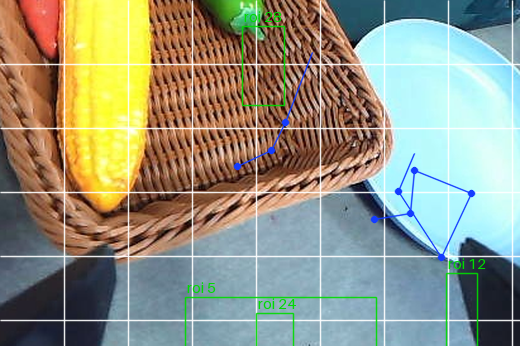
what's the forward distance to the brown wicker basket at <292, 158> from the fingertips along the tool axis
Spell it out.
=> Twenty-two centimetres.
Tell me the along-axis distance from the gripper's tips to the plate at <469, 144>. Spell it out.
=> Thirty centimetres.
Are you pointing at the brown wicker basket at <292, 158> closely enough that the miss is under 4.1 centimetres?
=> No.
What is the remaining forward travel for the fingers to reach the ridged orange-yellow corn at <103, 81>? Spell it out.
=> Sixteen centimetres.
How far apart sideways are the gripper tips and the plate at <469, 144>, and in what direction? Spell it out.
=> Fourteen centimetres right.
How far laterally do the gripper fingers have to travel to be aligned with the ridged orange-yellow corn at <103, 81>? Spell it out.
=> Nine centimetres left.
